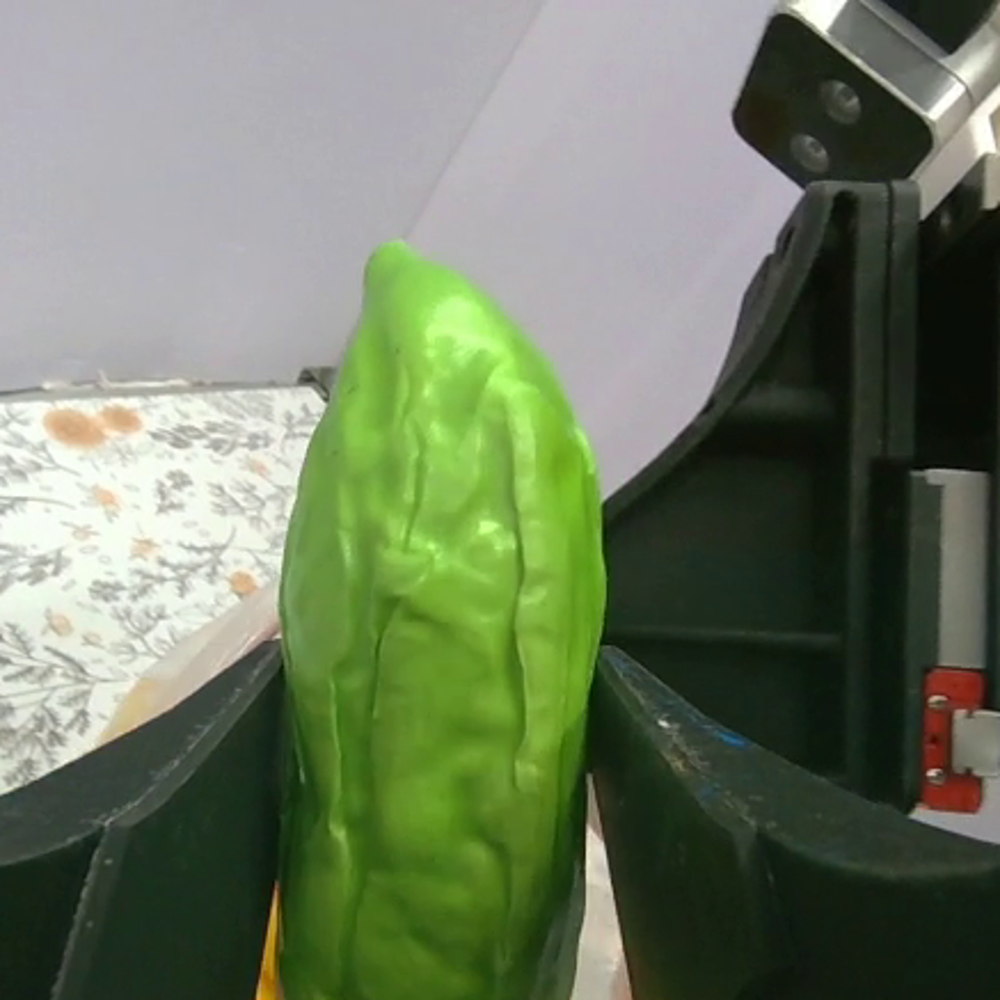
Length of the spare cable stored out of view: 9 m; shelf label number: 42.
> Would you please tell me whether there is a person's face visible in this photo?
No, there isn't.
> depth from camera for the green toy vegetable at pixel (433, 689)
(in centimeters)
10.9
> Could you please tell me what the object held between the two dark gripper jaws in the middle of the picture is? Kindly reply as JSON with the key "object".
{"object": "green wrinkled vegetable, possibly a toy bitter melon"}
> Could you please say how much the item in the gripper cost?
Sorry, the photo can't show its price.
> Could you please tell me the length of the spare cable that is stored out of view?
9 m
